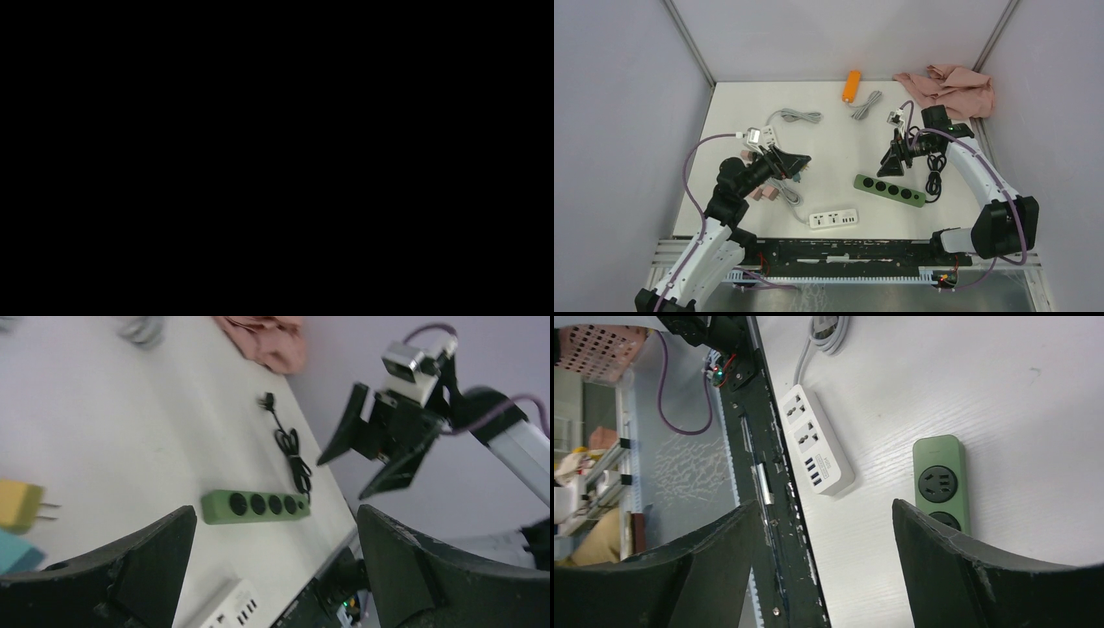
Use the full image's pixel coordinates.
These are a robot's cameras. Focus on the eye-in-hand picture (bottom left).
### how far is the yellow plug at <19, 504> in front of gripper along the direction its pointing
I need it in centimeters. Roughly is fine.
~5cm

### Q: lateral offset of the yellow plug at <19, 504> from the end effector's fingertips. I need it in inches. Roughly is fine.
left: 9in

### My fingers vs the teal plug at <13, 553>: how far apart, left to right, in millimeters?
left: 201mm

